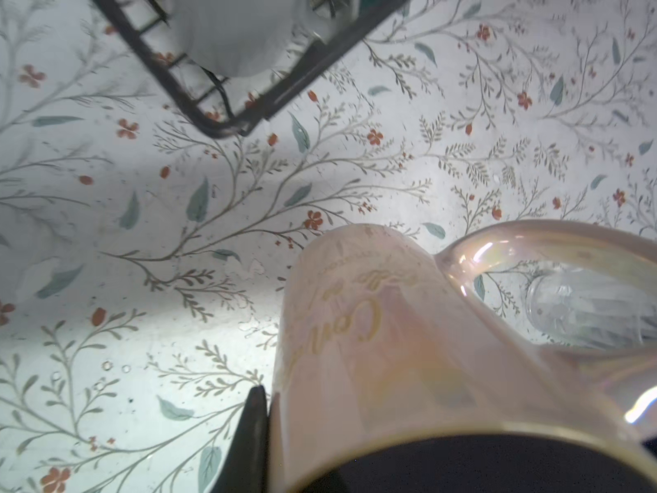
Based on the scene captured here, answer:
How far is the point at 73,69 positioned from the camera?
0.154m

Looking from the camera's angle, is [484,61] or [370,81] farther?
[484,61]

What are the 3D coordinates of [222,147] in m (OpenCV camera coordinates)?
(-0.080, -0.069, 0.193)

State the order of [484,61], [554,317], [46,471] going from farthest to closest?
[554,317]
[484,61]
[46,471]

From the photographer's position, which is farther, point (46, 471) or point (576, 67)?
point (576, 67)

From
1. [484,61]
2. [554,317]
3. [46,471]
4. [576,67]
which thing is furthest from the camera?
[576,67]

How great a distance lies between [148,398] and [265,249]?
125 mm

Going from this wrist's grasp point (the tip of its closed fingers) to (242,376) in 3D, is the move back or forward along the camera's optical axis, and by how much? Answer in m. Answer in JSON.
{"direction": "forward", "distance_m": 0.102}

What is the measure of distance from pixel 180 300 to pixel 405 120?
0.235 m

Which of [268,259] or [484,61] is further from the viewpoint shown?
[484,61]

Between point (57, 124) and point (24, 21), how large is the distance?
0.065 meters

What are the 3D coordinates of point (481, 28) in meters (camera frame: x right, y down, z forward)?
(0.146, -0.200, 0.300)

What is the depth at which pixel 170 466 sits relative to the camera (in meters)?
0.174

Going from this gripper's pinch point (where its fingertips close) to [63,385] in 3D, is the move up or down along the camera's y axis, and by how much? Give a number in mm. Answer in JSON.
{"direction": "down", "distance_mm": 34}

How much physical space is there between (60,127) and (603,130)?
52.2 cm

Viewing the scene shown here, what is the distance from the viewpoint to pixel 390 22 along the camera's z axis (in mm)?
257

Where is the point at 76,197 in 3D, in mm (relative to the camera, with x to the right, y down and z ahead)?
(-164, -30, 154)

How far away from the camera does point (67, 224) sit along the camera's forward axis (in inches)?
5.96

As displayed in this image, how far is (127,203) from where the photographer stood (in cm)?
16.6

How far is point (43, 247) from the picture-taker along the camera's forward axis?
0.477ft

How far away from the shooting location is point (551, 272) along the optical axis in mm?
325

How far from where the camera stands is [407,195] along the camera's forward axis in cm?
25.9

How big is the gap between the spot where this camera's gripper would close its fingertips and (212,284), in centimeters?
11.9

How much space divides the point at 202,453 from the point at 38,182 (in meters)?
0.203

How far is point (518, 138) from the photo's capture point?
315 mm

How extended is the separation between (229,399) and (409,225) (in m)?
0.197

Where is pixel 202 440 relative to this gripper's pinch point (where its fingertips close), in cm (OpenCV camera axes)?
(-7.1, 7.8, 9.0)
